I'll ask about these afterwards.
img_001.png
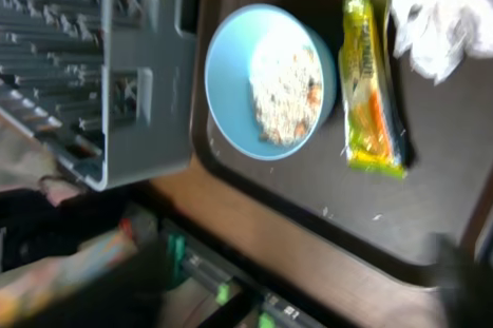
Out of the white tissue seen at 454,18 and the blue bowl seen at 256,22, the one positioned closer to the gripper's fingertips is the white tissue.
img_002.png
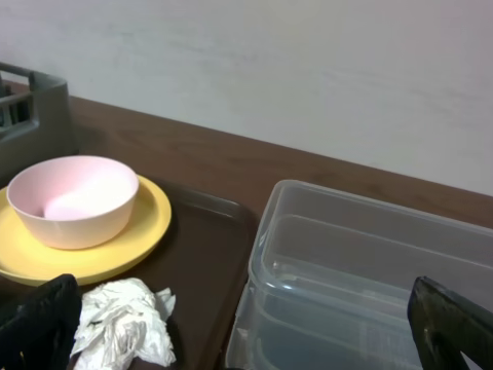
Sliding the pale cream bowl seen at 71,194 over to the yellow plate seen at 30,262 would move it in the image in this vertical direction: down.
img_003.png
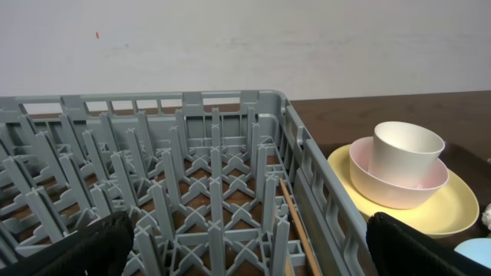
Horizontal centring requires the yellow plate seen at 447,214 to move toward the left.
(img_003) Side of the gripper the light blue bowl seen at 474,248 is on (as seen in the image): right
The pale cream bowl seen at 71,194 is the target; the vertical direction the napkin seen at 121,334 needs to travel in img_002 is up.
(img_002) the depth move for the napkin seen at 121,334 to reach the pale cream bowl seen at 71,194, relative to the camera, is farther
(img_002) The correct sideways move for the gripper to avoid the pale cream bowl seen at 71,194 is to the right.
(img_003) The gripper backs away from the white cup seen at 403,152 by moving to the left.
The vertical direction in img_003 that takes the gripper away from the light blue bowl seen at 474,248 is up.
